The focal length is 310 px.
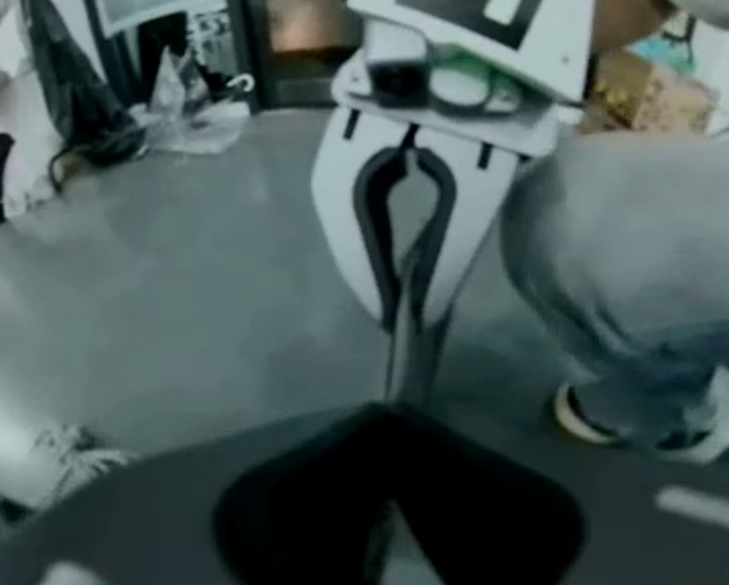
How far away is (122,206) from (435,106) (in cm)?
132.1

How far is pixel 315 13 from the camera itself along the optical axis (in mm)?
1163

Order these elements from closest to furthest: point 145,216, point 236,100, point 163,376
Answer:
point 163,376, point 145,216, point 236,100

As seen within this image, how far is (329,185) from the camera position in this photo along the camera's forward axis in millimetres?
147

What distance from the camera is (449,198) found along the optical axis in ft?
0.470

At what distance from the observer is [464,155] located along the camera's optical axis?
13.3 cm

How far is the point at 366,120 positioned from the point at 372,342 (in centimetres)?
51.2

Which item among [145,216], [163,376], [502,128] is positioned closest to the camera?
[502,128]

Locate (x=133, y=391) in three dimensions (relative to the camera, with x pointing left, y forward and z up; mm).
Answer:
(476, 550, -213)

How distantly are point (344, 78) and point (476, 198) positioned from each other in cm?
8.8

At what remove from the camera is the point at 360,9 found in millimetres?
94

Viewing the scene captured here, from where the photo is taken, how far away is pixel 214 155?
47.37 inches

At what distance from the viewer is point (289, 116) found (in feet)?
4.815

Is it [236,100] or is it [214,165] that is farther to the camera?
[236,100]

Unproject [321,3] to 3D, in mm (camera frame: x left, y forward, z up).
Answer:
(239, 1122, 1418)

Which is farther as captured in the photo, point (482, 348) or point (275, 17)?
point (275, 17)

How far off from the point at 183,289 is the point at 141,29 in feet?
6.570

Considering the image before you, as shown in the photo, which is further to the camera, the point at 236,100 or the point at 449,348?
the point at 236,100

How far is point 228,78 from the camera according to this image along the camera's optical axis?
4.947 feet

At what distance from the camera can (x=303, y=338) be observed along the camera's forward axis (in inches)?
24.57

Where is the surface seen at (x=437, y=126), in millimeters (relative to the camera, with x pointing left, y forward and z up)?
(-34, 128, 78)

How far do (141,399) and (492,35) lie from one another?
2.443 feet

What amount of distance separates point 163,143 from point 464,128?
1.638 m
